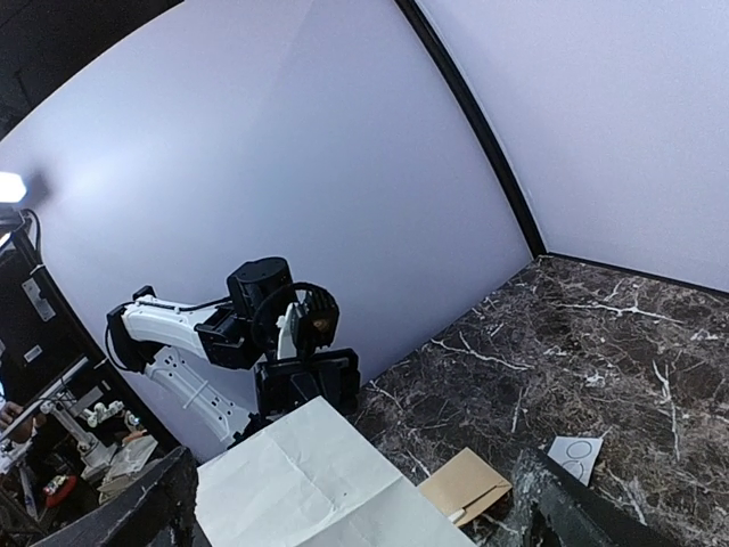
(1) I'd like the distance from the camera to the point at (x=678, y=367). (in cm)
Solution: 39.0
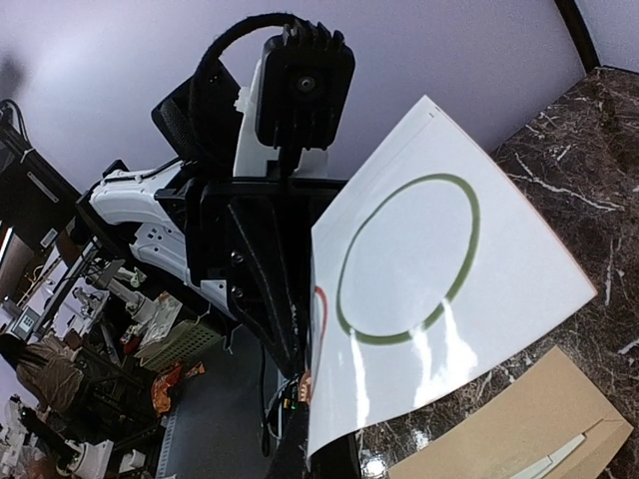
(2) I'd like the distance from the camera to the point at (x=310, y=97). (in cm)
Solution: 13.0
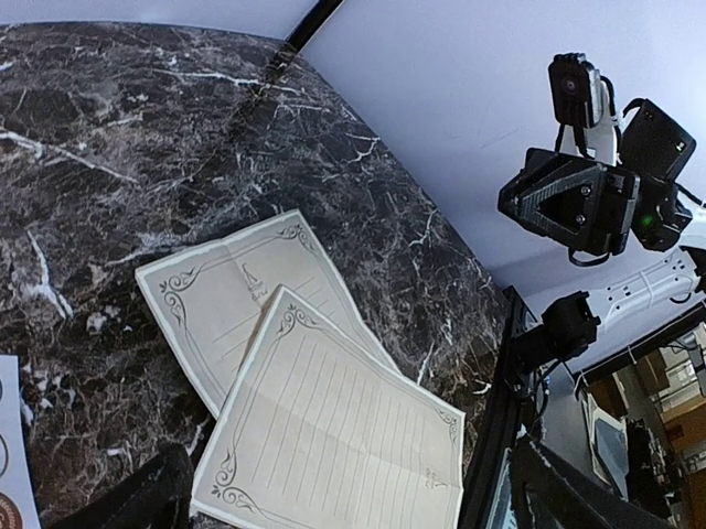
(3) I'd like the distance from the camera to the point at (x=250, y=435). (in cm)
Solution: 23.3
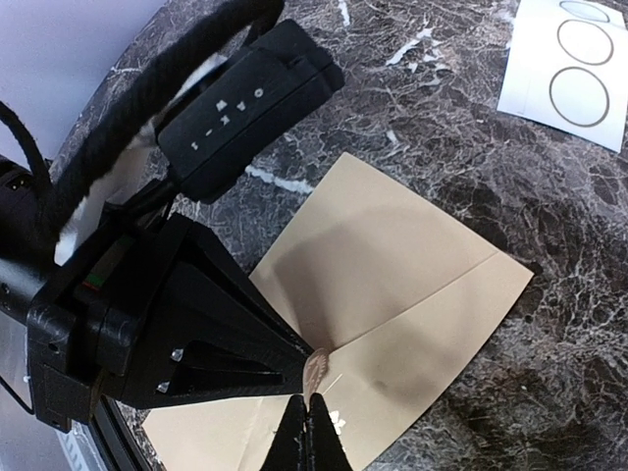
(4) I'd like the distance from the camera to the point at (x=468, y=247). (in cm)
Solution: 13.1
